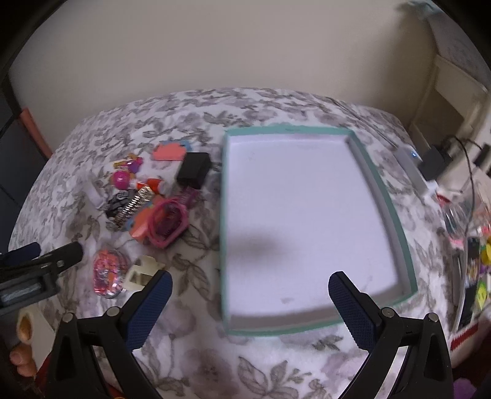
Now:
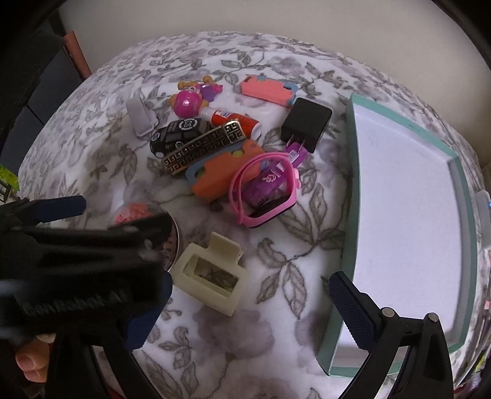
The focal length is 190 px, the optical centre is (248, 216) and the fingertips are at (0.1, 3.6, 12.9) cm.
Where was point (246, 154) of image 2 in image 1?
[155, 205]
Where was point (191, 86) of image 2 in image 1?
[120, 165]
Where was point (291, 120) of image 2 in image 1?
[182, 172]
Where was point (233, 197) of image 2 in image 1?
[150, 233]
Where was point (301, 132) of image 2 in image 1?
[189, 178]
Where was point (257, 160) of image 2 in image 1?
[157, 208]
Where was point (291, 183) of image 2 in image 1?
[181, 216]
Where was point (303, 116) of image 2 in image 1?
[189, 166]
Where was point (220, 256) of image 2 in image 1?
[149, 269]
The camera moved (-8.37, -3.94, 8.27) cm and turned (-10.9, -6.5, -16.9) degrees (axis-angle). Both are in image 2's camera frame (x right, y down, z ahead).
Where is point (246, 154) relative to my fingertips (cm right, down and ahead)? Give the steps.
Match in image 1: (155, 205)
Lens distortion: too large to triangulate
Depth by eye ~ 15.8 cm
Right of the camera ~ -0.2 cm
Down from the camera ~ -5.4 cm
From the fingertips = (right, down, depth) - fingertips = (-0.2, -5.4, 15.8) - (0.1, 3.6, 12.9) = (-0.3, -9.0, 2.9) cm
Between the fingers? no
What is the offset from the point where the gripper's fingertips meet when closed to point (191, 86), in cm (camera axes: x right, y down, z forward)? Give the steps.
Match in image 1: (120, 165)
Lens distortion: too large to triangulate
Depth by eye ~ 19.6 cm
Right of the camera ~ -7.6 cm
Down from the camera ~ -17.0 cm
From the fingertips = (right, down, depth) - fingertips = (-7.6, -17.0, 19.6) - (0.1, 3.6, 12.9) = (-7.7, -20.6, 6.7) cm
Between the fingers? no
